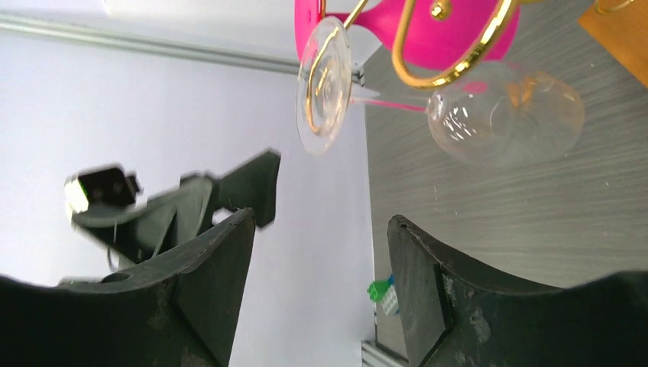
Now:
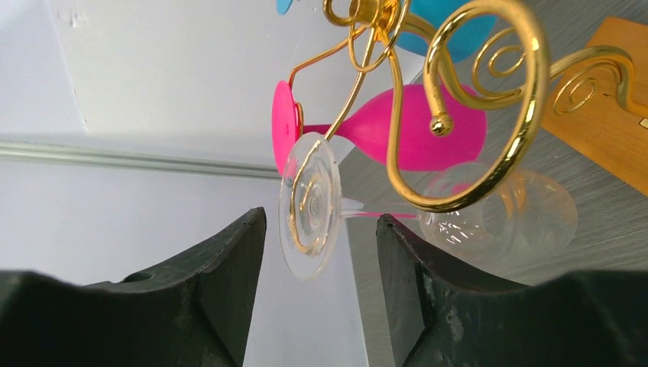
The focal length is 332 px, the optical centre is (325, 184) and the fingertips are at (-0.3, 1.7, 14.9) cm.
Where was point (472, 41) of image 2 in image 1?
out of view
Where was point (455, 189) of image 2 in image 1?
[466, 87]
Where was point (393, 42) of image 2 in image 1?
out of view
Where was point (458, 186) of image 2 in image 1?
[470, 85]
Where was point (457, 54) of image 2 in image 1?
out of view
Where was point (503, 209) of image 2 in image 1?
[509, 111]
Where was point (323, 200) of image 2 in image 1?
[336, 85]
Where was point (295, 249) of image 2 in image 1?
[308, 128]
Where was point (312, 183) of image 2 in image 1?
[327, 69]
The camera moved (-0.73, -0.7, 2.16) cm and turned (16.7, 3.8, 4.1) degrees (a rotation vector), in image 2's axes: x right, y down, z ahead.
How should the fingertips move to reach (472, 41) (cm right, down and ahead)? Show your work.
In image 1: out of view, so can't triangulate
Depth by eye ≈ 28.0 cm
Right of the camera ≈ 12.5 cm
Down from the camera ≈ -12.2 cm
From the fingertips = (right, down, depth) − fingertips = (12.5, -12.2, 28.0) − (-0.3, 1.7, 14.9) = (12.8, -13.9, 13.1) cm
Between the fingers? no
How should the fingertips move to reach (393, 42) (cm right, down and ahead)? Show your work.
In image 1: out of view, so can't triangulate
Depth by eye ≈ 14.8 cm
Right of the camera = (x − centre x) × depth / focal length = (393 − 325) × 14.8 / 332 = 3.0 cm
Down from the camera = (y − centre y) × depth / focal length = (42 − 184) × 14.8 / 332 = -6.3 cm
From the fingertips = (right, down, depth) − fingertips = (3.0, -6.3, 14.8) − (-0.3, 1.7, 14.9) = (3.3, -8.0, -0.1) cm
Between the fingers? no
